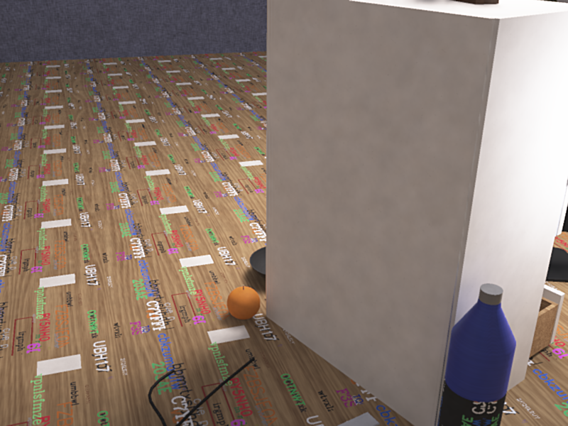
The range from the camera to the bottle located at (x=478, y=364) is 0.855 m.
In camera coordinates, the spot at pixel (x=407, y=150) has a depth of 0.914 m.
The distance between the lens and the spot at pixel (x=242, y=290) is 1.312 m.
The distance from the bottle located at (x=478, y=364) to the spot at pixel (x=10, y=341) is 0.896 m.
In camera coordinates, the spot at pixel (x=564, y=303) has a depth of 1.407 m.
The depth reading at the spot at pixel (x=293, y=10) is 1.035 m.
